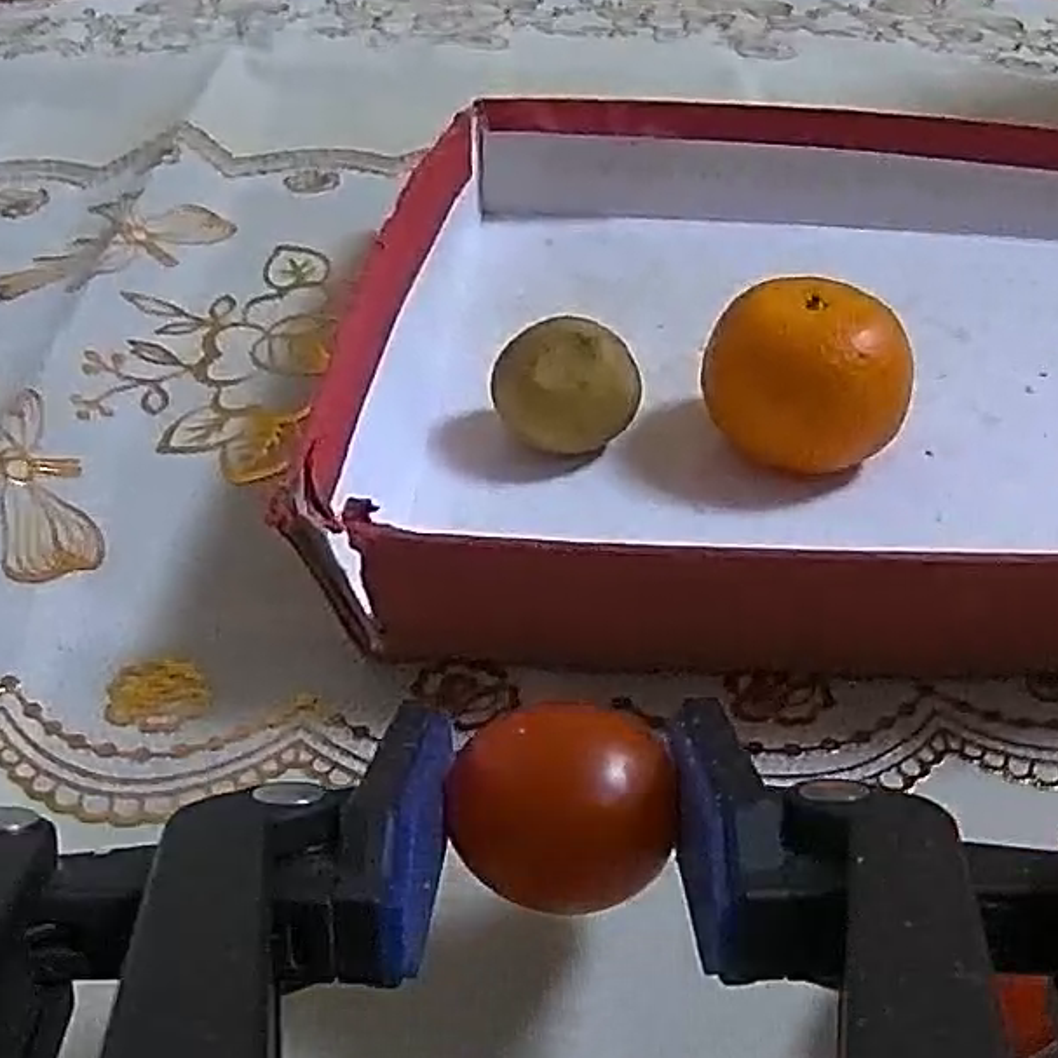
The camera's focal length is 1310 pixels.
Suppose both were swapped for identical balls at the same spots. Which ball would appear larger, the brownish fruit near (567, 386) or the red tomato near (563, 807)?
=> the red tomato
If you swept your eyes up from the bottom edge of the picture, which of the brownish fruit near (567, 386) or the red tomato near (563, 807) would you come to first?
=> the red tomato
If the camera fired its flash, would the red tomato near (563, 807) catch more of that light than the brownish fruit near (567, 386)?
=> yes
